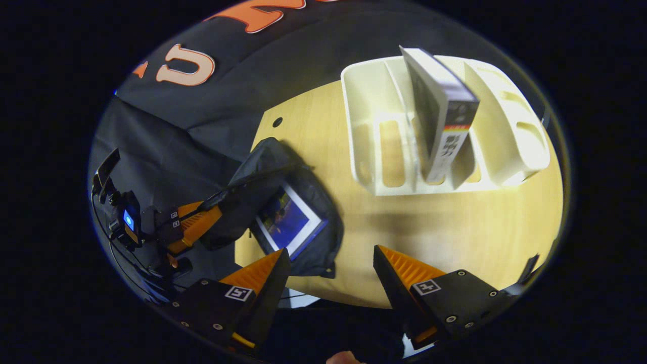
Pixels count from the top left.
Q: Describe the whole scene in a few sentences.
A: A light wooden table holds a cream-coloured divided holder with a book standing in it, and a dark fabric item with a blue and white rectangle lies nearby. Black and orange gripper jaws reach in from the bottom, and another black and orange device is on the left. Dark cloth with large orange and white lettering is behind the table.
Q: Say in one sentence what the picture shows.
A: A fisheye view shows black and orange gripper jaws in front of a wooden table with a book in a cream divided holder and a dark fabric item.
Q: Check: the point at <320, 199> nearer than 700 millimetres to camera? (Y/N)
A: Y
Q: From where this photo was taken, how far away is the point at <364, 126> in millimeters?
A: 299
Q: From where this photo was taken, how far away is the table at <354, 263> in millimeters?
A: 305
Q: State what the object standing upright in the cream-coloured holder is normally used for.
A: It is a book, normally used for reading.
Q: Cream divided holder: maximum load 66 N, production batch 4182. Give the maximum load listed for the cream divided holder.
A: The maximum load listed is 66 N.
